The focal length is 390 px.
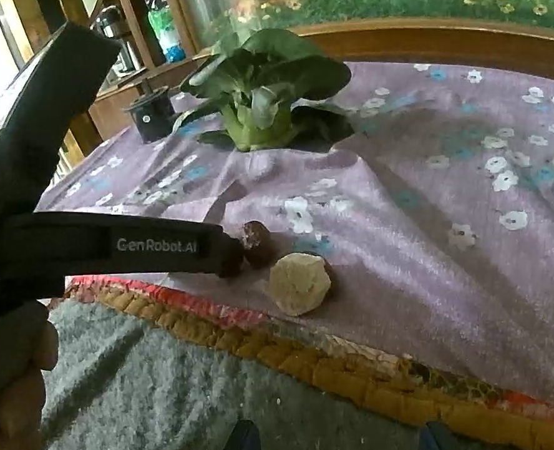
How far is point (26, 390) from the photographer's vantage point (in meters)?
0.114

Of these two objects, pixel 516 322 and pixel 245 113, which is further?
pixel 245 113

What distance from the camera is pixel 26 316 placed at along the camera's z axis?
10.3 centimetres

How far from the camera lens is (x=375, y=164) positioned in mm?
285

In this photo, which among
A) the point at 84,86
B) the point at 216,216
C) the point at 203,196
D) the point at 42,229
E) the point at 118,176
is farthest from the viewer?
the point at 118,176

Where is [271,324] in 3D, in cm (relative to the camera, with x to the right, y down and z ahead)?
(-0.3, 4.6, 17.6)

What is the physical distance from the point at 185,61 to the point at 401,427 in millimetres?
1530

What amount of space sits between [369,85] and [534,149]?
23.4cm

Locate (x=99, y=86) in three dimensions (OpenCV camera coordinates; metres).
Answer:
(-0.065, -0.055, 0.126)

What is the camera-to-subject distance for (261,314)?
18.5 cm

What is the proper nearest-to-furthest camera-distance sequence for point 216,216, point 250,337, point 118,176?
1. point 250,337
2. point 216,216
3. point 118,176

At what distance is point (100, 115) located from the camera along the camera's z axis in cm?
160.6

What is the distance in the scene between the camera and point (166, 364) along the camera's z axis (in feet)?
0.585

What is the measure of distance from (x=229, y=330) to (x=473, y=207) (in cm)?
16.4

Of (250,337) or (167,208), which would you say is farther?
(167,208)

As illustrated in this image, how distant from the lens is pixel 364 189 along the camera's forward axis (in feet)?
0.765

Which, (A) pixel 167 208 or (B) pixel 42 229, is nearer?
(B) pixel 42 229

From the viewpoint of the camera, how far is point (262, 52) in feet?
0.977

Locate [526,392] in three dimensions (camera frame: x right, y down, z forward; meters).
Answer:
(0.096, 0.060, 0.115)

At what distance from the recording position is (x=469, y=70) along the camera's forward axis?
16.77 inches

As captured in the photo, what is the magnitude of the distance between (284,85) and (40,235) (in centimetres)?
22.5

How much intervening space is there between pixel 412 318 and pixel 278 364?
0.064 metres

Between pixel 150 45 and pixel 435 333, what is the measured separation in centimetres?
167.6
